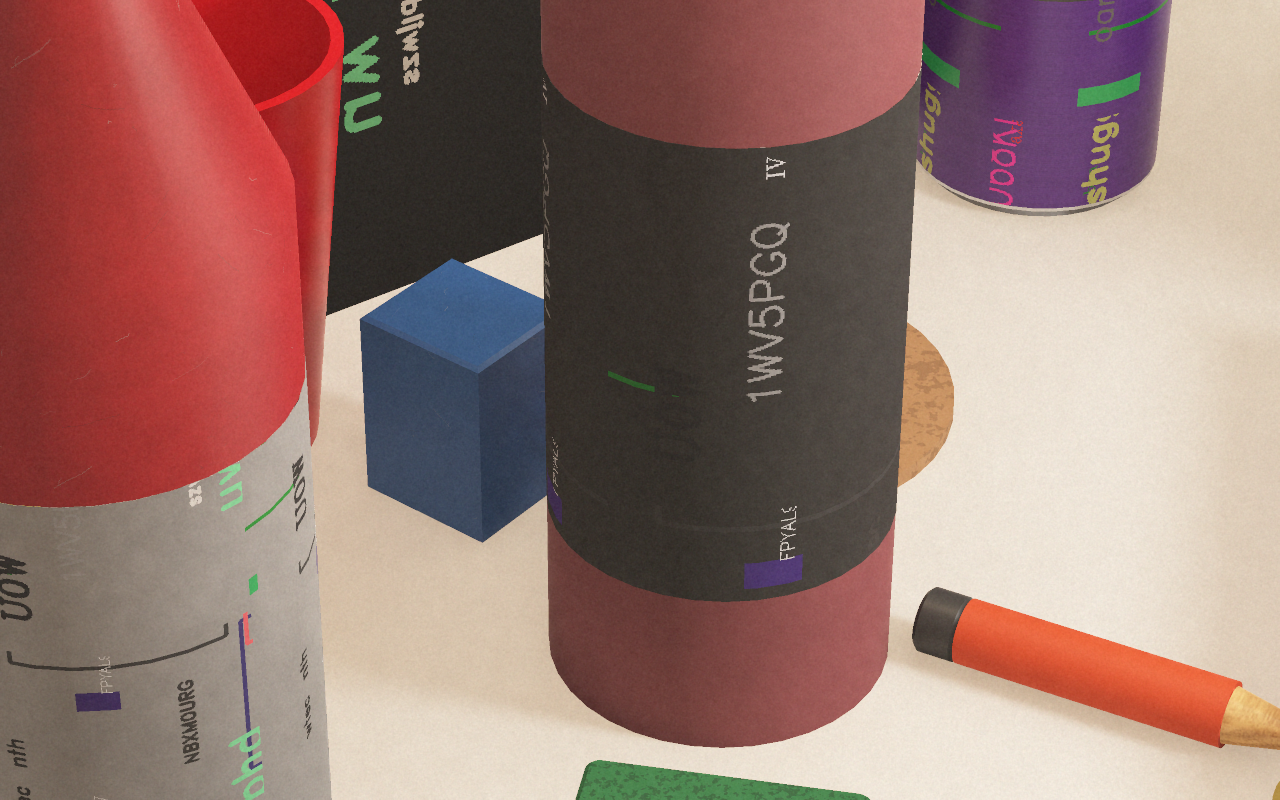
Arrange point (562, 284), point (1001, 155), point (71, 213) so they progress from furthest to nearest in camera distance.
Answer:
point (1001, 155), point (562, 284), point (71, 213)

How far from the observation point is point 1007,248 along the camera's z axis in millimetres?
931

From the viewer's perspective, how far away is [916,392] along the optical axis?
870 mm

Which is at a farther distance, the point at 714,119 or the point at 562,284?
the point at 562,284

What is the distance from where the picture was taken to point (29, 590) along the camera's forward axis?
0.598 meters

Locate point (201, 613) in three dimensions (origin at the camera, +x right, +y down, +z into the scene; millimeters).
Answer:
(-75, 36, 608)

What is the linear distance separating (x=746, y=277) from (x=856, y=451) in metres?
0.056

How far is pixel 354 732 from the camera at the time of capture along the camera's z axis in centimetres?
77.2

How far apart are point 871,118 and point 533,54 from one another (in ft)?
2.106

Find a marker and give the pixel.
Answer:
(1093,671)

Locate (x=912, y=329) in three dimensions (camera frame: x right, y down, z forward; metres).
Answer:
(0.068, -0.018, 0.893)

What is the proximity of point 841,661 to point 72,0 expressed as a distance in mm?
275

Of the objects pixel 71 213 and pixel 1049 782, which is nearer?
pixel 71 213

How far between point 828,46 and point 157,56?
0.509 ft

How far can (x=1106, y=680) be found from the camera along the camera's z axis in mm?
769

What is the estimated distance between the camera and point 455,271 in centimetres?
83.0

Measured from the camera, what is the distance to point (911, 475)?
0.847 meters

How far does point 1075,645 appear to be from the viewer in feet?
2.538
